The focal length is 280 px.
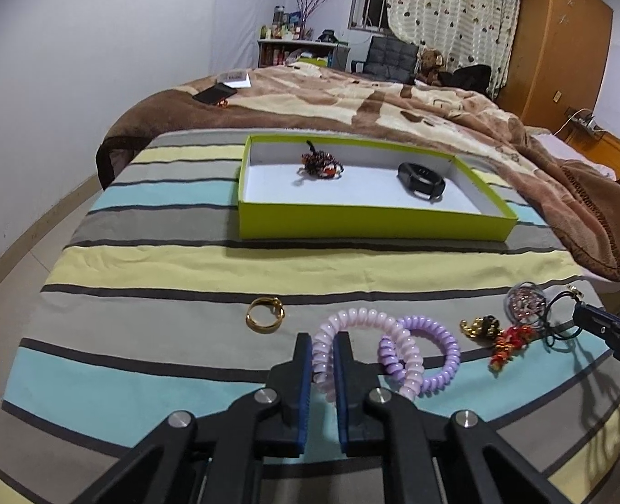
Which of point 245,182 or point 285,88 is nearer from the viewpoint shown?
point 245,182

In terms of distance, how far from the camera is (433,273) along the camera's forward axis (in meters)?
0.205

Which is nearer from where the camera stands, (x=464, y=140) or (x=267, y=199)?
(x=267, y=199)

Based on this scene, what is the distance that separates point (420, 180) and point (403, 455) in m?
0.288

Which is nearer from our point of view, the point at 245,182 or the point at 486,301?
the point at 486,301

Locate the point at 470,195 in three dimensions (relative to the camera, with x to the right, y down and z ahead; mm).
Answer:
(204, -75, 314)

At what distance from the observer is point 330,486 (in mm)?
94

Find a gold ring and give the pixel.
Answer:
(264, 315)

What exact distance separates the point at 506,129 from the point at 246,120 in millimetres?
1146

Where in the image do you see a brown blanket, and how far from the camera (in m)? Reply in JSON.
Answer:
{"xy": [370, 105], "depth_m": 0.829}

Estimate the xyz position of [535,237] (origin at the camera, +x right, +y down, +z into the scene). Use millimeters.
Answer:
(285, -24, 273)

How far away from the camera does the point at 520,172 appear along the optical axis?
0.656 metres

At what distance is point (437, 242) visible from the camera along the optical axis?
0.235m

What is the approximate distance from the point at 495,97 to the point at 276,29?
2.077 m

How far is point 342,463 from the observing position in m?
0.103

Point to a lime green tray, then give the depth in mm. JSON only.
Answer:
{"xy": [370, 224], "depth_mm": 216}

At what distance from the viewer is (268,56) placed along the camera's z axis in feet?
7.004

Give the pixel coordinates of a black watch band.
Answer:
[421, 178]

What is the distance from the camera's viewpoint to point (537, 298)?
0.186m

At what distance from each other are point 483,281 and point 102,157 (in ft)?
3.084

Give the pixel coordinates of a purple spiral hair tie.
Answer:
(434, 357)

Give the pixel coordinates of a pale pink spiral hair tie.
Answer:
[362, 320]

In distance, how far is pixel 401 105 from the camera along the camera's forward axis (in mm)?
924
